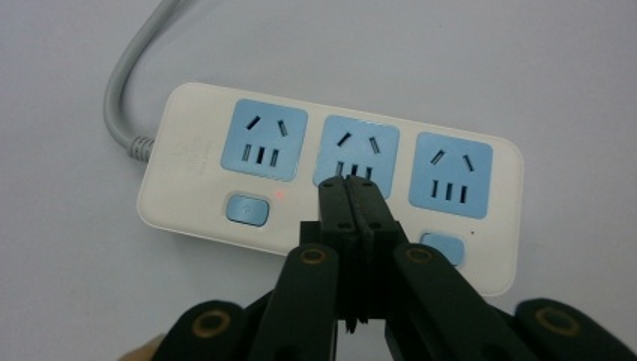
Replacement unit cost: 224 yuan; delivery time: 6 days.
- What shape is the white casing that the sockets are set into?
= It is a long rectangle with rounded corners.
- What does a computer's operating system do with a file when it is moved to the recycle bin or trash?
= It keeps the file in a holding area so it can be restored until the bin is emptied.
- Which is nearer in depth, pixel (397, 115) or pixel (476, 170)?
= pixel (476, 170)
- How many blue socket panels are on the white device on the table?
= There are three blue socket panels.
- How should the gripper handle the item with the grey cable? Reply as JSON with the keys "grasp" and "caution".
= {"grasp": "hold it by the long edges of the white casing", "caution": "keep the jaws out of the socket slots and don't pull on the cable, as it may be live"}
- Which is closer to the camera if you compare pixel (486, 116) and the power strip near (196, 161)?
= power strip near (196, 161)
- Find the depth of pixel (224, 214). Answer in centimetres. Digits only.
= 14.2
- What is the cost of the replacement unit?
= The replacement unit costs 224 yuan.
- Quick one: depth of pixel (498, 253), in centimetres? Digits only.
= 13.7
